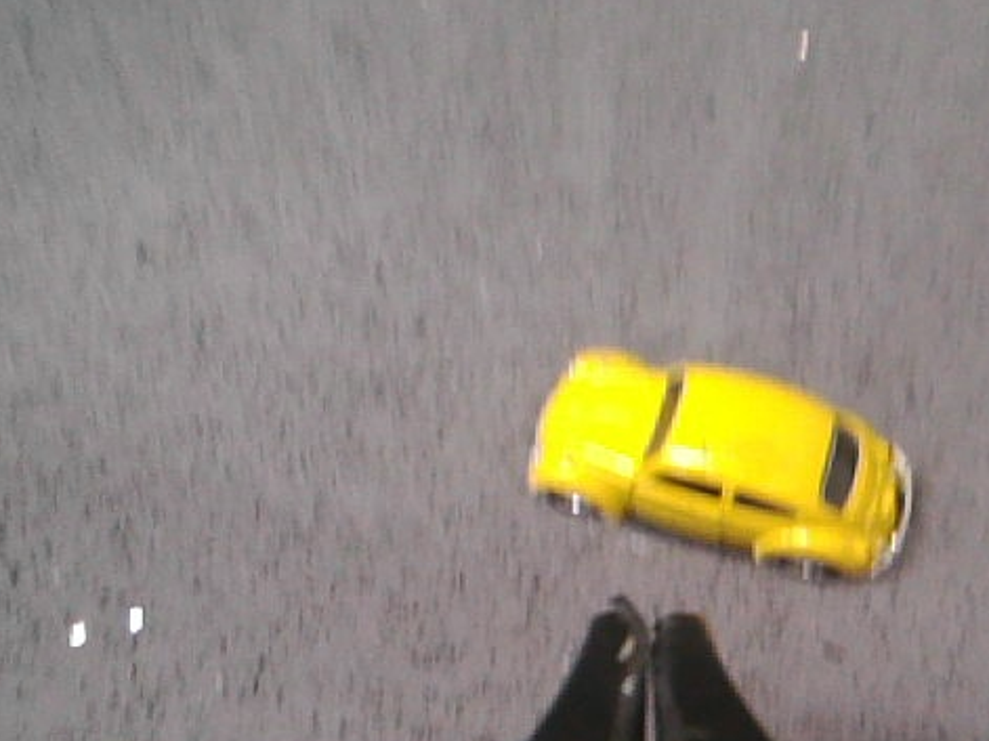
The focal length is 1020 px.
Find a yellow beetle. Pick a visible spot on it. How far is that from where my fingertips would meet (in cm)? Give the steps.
Where the fingertips would meet: at (652, 685), depth ≈ 11.7 cm
Yellow beetle: at (719, 454), depth ≈ 27.3 cm
Ahead = object depth - fingertip depth = 27.3 - 11.7 = 15.6 cm
Right of the fingertips ≈ 1.9 cm
Down from the fingertips ≈ -1.9 cm
Total distance = sqrt(ahead^2 + right^2 + down^2) = sqrt(15.6^2 + 1.9^2 + (-1.9)^2) = 15.8 cm
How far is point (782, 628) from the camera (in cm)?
29.1
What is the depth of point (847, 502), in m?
0.277
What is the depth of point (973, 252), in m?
0.354
